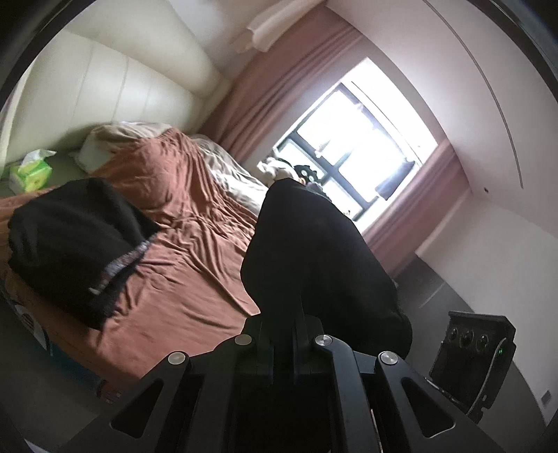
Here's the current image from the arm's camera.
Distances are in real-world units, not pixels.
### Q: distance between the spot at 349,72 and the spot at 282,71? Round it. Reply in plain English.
That's roughly 0.7 m.

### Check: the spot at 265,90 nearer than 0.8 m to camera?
Nope

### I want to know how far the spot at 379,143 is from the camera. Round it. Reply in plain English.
I'd say 2.6 m.

